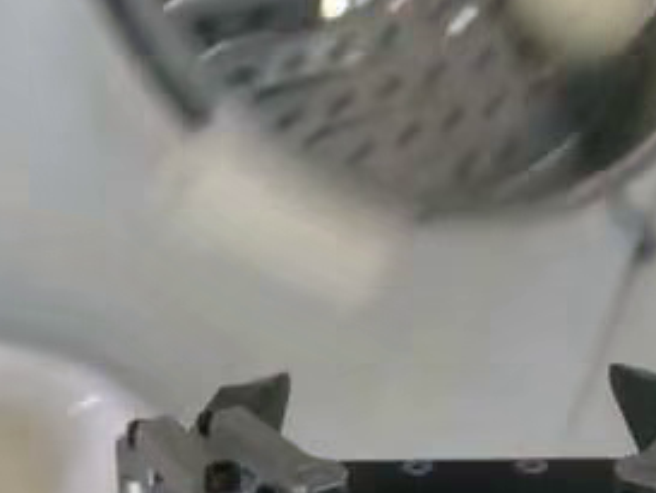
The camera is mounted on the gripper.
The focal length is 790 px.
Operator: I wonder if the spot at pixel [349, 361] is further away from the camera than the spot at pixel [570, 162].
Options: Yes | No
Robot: Yes
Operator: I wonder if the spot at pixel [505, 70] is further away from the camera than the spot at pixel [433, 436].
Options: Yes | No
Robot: No
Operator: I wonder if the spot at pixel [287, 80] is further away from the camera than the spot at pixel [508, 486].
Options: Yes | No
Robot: Yes
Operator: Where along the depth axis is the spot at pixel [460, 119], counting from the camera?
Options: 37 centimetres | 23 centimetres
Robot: 37 centimetres
